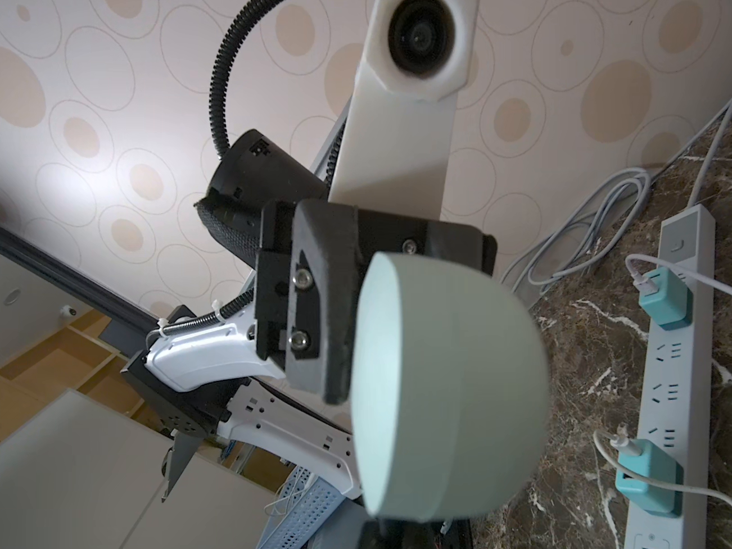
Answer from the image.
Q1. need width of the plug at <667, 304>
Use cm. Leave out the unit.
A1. 4

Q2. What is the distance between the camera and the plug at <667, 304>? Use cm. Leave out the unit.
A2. 35

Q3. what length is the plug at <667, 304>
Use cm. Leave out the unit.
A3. 6

